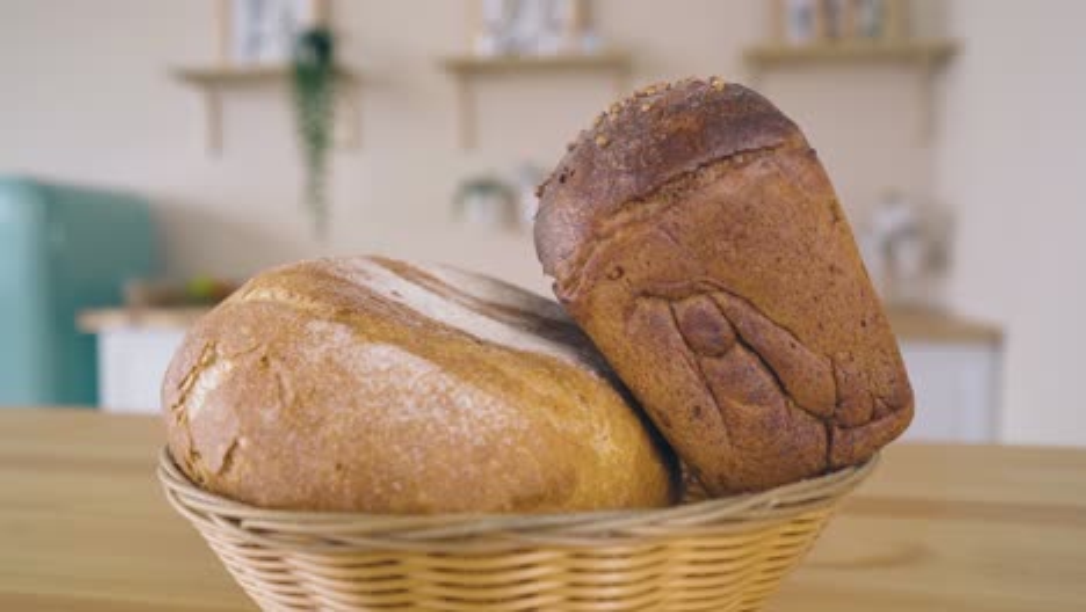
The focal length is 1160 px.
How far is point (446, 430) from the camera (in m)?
0.520
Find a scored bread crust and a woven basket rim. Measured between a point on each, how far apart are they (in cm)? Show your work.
Scored bread crust: pixel (404, 397), depth ≈ 52.4 cm
Woven basket rim: pixel (513, 525), depth ≈ 49.6 cm
Offset across the image ≈ 7.3 cm
Depth offset = 52.4 − 49.6 = 2.8 cm
Total distance = √(offset across the image² + depth offset²) = √(7.3² + 2.8²) = 7.8 cm
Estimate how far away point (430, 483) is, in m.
0.514
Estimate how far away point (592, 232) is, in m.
0.551
